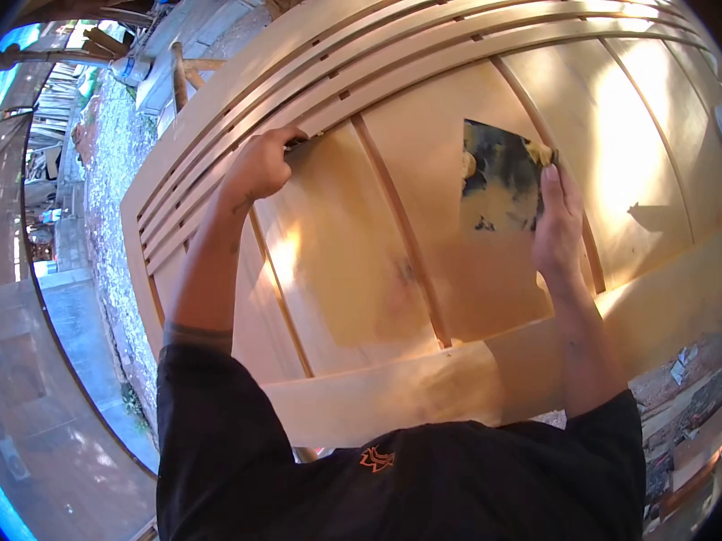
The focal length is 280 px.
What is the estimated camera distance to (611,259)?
0.775ft

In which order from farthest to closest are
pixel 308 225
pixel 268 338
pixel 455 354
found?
1. pixel 268 338
2. pixel 308 225
3. pixel 455 354

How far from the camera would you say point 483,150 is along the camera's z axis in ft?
0.763

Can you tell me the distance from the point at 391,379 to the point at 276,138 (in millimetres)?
338

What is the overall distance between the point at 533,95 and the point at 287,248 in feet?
1.350

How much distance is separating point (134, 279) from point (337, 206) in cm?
69.8

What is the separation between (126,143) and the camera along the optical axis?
271.0cm

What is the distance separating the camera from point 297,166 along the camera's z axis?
0.385 meters

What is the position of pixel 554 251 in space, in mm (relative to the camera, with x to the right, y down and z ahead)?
(177, -19, 210)

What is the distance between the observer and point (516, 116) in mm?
266

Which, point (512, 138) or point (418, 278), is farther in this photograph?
point (418, 278)

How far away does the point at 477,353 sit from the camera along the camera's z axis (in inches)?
12.09

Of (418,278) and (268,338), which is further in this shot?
(268,338)

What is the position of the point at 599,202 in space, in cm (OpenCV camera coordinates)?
(29.0, -8.7, 23.7)

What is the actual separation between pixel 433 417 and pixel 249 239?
39.6 centimetres

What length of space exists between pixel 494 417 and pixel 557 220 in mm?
263

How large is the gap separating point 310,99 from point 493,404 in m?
0.504

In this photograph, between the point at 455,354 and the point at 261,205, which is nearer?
the point at 455,354

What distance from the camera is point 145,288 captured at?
0.599 metres

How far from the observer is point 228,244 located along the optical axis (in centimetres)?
25.2

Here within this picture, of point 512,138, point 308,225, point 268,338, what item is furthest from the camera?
point 268,338

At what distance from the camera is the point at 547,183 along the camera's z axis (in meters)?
0.211

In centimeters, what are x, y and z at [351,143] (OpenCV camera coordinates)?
(-1.2, -17.3, 35.1)
